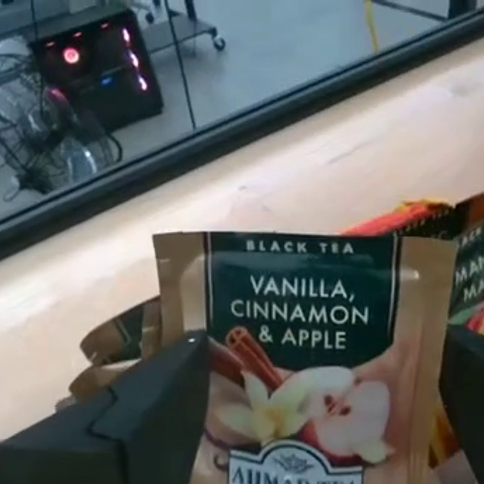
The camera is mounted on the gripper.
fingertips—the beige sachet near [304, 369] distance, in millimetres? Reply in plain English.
Straight-line range from the fingertips to the beige sachet near [304, 369]: 14 millimetres.
